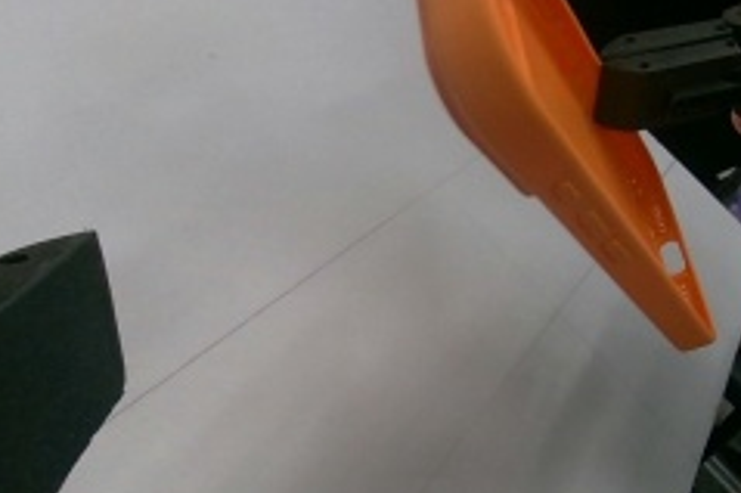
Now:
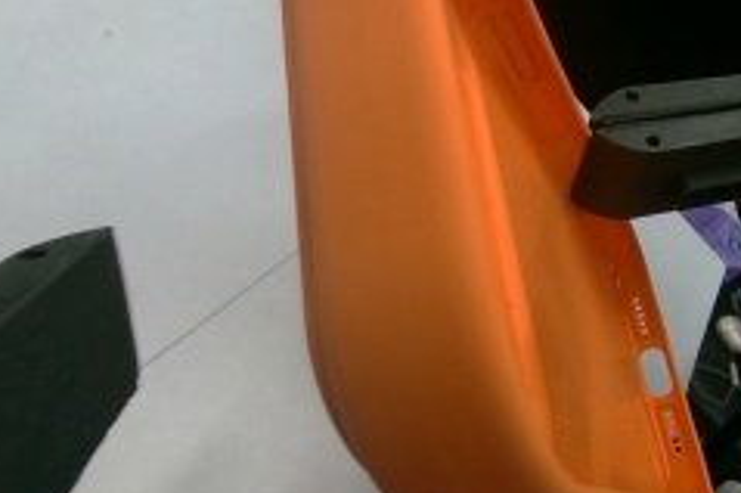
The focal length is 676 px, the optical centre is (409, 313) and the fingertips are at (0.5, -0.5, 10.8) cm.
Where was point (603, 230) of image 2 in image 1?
[621, 145]
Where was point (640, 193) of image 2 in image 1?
[641, 108]
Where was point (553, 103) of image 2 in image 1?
[571, 41]
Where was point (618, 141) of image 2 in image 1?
[619, 66]
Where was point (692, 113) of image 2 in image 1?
[675, 46]
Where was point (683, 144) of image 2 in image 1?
[666, 66]
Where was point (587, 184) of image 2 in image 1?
[603, 104]
